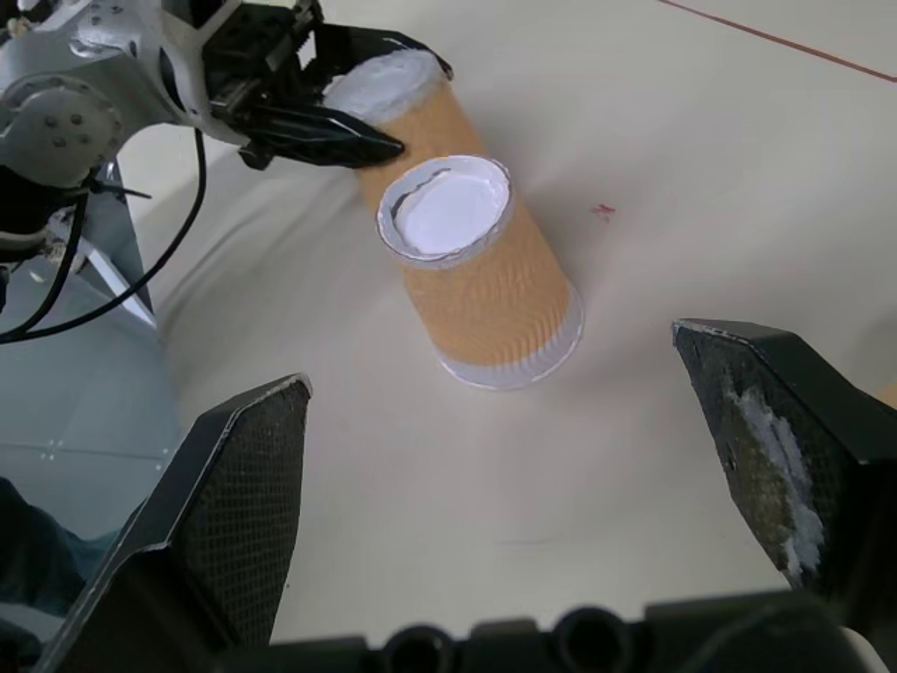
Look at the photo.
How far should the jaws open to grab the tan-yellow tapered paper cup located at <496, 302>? ~5.7 cm
